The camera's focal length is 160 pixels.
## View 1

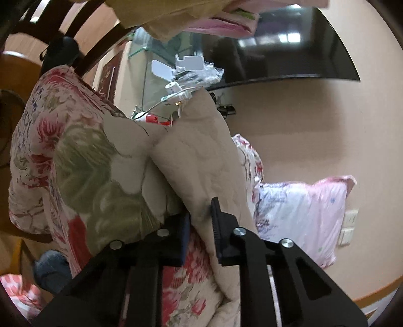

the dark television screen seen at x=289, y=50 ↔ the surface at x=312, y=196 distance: 566 millimeters.
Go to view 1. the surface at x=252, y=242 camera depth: 68 millimeters.
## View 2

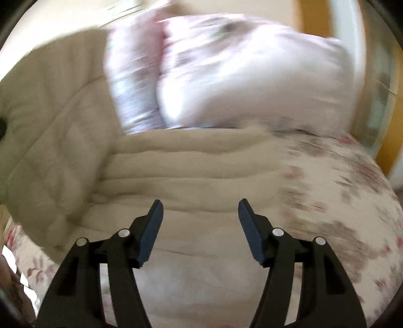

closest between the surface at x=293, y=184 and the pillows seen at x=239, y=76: The surface at x=293, y=184.
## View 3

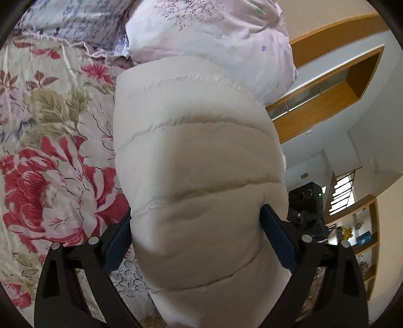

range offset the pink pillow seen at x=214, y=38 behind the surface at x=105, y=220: 98 millimeters.
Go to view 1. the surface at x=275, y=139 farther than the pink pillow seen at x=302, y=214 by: 176 millimeters.
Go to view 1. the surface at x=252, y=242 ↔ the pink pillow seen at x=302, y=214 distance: 502 millimeters.
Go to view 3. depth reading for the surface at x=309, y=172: 3595 millimeters.
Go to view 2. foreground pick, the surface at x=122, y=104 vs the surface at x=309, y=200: The surface at x=309, y=200.
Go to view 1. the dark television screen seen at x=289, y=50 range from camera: 416 millimeters.
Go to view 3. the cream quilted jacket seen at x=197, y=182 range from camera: 88 millimeters.
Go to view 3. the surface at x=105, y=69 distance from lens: 154 millimeters.
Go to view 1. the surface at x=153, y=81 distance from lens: 554 millimeters.
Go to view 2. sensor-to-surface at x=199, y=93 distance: 327 millimeters.
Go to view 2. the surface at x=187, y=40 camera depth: 289 millimeters.
